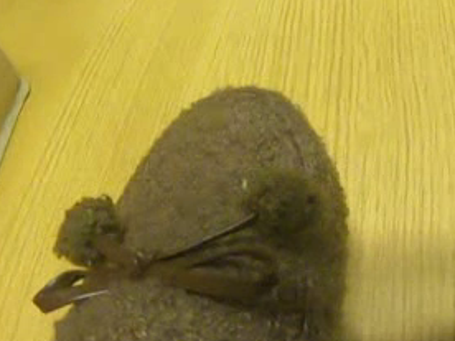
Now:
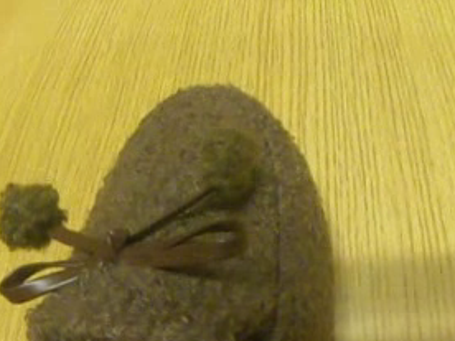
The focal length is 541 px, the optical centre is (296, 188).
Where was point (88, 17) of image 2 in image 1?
[319, 9]
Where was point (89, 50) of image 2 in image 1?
[335, 50]
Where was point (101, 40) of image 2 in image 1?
[348, 39]
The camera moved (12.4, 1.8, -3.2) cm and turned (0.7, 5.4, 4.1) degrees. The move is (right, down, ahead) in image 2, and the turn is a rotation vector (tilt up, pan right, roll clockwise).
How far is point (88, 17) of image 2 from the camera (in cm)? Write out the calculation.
Match in image 1: (319, 9)
Lens distortion: too large to triangulate
Depth: about 34.8 cm
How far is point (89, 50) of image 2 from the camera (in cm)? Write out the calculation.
Match in image 1: (335, 50)
Lens distortion: too large to triangulate
Depth: about 32.7 cm
